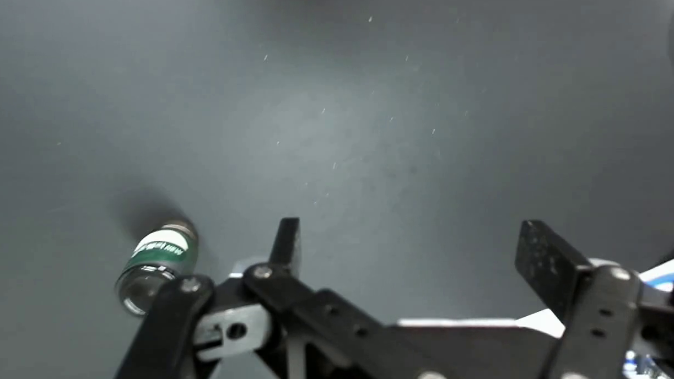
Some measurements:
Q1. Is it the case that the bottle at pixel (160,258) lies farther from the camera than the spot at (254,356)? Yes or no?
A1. No.

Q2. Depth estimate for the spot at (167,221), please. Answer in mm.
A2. 478 mm.

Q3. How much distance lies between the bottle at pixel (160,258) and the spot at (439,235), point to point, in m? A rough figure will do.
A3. 0.35 m.

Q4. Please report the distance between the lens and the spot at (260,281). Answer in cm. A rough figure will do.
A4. 11 cm.

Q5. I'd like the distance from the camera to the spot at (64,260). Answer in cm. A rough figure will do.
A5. 47 cm.

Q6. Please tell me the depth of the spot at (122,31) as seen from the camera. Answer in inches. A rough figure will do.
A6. 16 in.

